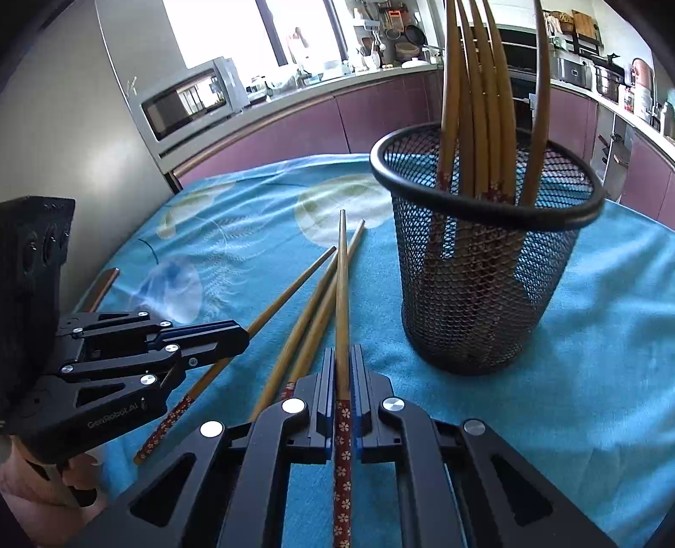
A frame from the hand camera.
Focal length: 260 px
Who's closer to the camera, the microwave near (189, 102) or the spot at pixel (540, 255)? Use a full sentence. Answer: The nearer to the camera, of the microwave near (189, 102) and the spot at pixel (540, 255), is the spot at pixel (540, 255).
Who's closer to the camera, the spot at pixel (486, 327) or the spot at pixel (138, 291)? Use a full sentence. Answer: The nearer to the camera, of the spot at pixel (486, 327) and the spot at pixel (138, 291), is the spot at pixel (486, 327).
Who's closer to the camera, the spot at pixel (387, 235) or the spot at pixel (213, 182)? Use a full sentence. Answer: The nearer to the camera, of the spot at pixel (387, 235) and the spot at pixel (213, 182), is the spot at pixel (387, 235).
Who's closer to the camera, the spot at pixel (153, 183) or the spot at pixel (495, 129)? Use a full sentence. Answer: The nearer to the camera, of the spot at pixel (153, 183) and the spot at pixel (495, 129), is the spot at pixel (495, 129).
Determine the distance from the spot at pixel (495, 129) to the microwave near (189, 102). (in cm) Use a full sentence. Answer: As the crow flies, the spot at pixel (495, 129) to the microwave near (189, 102) is 90.4 cm.
